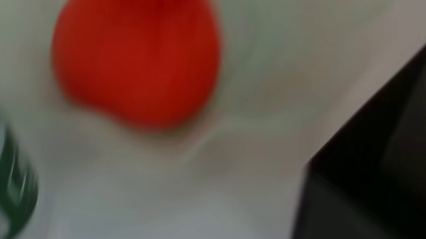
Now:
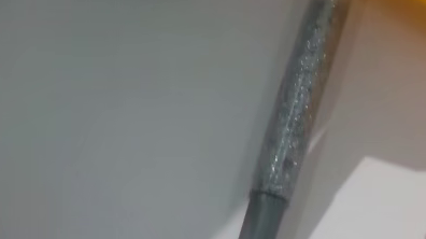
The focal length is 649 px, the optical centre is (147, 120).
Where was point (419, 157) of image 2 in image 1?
out of view
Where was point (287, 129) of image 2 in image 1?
out of view
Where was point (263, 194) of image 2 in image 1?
out of view
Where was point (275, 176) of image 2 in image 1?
out of view
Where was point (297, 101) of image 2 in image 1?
out of view
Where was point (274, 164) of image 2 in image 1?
out of view
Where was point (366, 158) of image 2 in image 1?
out of view
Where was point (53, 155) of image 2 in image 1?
out of view
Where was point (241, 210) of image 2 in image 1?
out of view
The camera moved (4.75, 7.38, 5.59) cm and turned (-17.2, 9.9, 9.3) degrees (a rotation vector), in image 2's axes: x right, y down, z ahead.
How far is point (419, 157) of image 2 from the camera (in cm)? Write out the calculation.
In image 1: out of view, so can't triangulate
Estimated depth ≈ 23.7 cm
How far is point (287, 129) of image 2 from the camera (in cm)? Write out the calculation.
In image 1: out of view, so can't triangulate
Estimated depth ≈ 23.0 cm
